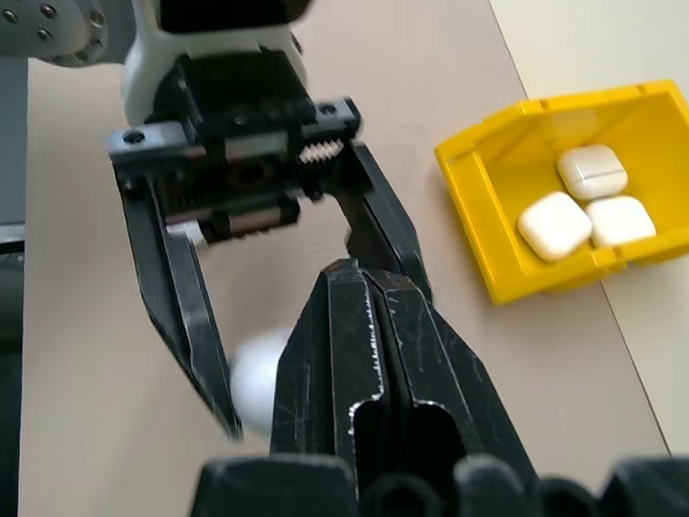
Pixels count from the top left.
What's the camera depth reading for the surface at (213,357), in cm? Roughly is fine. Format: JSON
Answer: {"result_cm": 11}
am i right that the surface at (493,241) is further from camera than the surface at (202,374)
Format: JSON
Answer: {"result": true}
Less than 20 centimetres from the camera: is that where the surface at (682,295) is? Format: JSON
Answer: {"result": false}
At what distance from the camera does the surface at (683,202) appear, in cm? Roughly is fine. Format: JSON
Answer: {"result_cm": 33}
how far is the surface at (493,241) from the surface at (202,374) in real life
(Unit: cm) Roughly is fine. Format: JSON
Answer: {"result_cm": 23}
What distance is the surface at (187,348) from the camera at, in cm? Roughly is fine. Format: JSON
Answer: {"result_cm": 11}
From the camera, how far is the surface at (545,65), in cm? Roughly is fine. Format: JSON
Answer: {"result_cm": 41}
